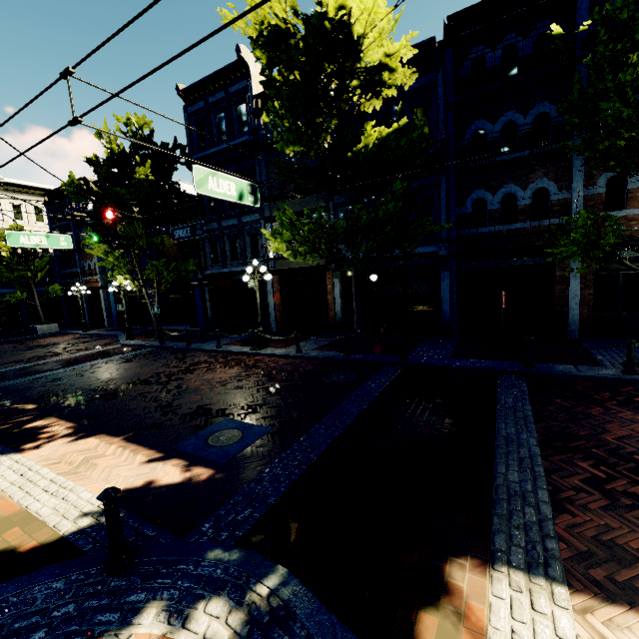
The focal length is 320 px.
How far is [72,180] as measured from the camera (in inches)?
584

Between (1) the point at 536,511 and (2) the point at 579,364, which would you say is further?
(2) the point at 579,364

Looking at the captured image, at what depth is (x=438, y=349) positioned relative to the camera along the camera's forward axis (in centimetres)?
1110

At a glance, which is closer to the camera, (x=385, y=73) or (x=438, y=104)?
(x=385, y=73)

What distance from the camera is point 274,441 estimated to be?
588cm

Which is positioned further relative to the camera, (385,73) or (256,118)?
(256,118)

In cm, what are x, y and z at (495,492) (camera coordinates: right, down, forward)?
(228, 224, 413)

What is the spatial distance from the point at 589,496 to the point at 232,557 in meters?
4.32

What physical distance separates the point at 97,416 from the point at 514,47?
17492 millimetres

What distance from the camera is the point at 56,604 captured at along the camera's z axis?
9.92 feet

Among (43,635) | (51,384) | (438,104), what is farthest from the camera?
(438,104)

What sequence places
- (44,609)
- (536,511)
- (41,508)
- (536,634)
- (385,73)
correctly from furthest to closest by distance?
(385,73) > (41,508) > (536,511) > (44,609) > (536,634)

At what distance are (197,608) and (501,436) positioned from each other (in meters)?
4.98

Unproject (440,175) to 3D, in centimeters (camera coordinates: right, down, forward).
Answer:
(476, -566, 1253)

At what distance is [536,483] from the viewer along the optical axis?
4.24 metres

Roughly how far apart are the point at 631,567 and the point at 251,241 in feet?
59.2

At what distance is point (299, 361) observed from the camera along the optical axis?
11.4m

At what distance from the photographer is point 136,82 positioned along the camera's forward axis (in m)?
3.34

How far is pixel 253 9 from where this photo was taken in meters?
2.55

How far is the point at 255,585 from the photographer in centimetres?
306

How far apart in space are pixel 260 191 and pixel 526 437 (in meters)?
16.2

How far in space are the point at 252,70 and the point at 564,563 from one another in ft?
69.2

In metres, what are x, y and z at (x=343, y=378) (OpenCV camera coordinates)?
(0.70, 1.70, 9.13)
